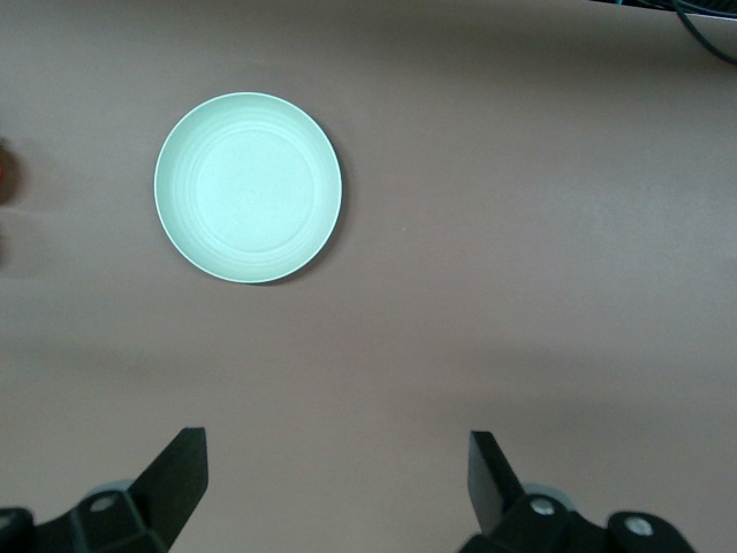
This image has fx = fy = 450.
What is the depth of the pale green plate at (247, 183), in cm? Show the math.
True size ≈ 22.7 cm
Opposite edges: (181, 120), (315, 255)
Size in pixels = √((315 - 181)² + (255 - 120)²) = 190 px
Distance from the camera = focal length · true size / size in pixels = 450 · 22.7 / 190 = 53.8 cm
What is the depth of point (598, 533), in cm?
10.1
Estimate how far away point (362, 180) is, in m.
0.555
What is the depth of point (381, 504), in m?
0.578
